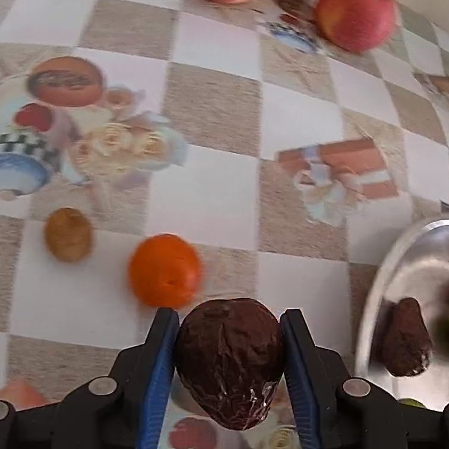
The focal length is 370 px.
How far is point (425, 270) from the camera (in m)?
0.25
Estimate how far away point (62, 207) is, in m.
0.19
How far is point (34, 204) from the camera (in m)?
0.18
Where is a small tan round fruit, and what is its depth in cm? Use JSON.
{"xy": [68, 230], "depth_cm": 16.2}
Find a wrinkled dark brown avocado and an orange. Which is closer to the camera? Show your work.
Wrinkled dark brown avocado: at (230, 343), depth ~ 10.1 cm
Orange: at (164, 265), depth ~ 16.5 cm
Compare the depths: 10.1 < 16.5
Answer: wrinkled dark brown avocado
